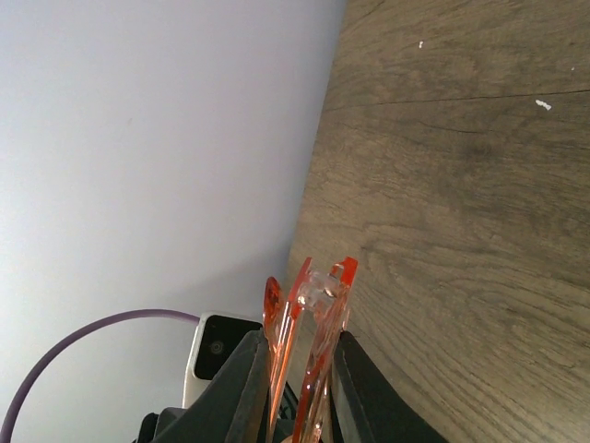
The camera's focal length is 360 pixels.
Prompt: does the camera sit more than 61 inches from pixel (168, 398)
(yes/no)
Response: no

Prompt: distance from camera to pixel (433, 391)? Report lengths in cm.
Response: 34.7 centimetres

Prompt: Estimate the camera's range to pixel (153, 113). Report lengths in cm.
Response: 58.1 centimetres

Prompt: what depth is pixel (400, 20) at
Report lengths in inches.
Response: 17.9 inches

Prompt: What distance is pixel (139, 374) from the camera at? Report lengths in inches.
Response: 27.0 inches

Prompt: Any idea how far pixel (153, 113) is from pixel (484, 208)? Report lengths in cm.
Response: 50.4 centimetres

